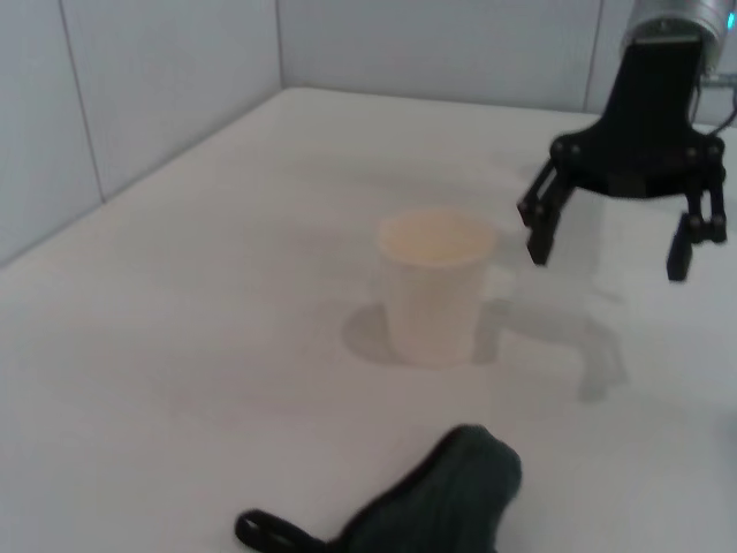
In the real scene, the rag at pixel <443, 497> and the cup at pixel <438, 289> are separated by 12 cm, point to point.
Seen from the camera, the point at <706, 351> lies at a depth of 44 cm.
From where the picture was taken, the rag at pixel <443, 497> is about 32 cm away.
